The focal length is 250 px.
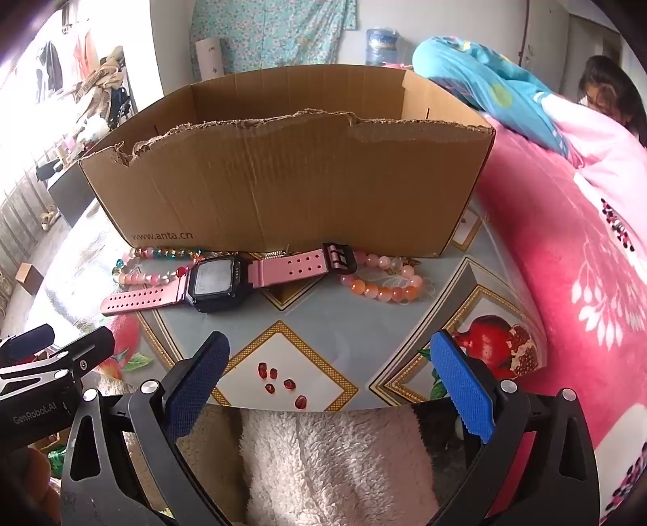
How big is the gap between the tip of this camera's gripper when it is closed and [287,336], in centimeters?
3.0

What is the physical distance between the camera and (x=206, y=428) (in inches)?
4.11

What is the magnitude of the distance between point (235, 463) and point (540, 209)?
36.1 centimetres

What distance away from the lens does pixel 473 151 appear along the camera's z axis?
0.104 metres

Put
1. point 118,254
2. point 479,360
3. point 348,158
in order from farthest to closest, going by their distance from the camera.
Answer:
point 118,254 → point 348,158 → point 479,360

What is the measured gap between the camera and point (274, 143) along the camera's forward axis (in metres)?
0.109

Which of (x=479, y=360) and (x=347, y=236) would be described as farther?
(x=347, y=236)

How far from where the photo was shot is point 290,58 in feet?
4.759

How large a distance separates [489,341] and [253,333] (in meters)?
0.155

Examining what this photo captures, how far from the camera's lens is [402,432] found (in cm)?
10.7

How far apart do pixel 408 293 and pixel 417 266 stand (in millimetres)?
30

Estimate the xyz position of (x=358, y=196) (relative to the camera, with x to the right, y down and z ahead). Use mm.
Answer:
(16, -40, 136)

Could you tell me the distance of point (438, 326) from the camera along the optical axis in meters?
0.147

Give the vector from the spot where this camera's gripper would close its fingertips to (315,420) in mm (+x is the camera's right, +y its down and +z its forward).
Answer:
(-9, 44, -16)

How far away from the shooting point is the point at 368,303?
158 millimetres

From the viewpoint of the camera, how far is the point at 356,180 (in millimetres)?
127

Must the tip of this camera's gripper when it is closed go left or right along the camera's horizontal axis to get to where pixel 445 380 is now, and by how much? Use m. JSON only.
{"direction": "right", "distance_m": 0.048}

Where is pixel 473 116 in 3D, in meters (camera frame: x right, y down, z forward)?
(0.086, -0.090, 0.111)

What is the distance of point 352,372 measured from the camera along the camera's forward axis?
0.130 m

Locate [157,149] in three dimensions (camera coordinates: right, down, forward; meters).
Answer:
(-0.099, -0.067, 0.106)

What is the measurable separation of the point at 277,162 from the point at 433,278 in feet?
0.427

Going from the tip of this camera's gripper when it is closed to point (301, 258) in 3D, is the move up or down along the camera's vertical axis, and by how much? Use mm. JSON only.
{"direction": "up", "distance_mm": 42}

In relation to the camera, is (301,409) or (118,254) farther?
(118,254)

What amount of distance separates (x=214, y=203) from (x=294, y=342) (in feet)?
0.324

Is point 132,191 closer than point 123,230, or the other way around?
point 132,191

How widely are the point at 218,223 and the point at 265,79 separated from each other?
19.2 cm

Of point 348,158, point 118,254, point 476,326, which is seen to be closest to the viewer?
point 348,158
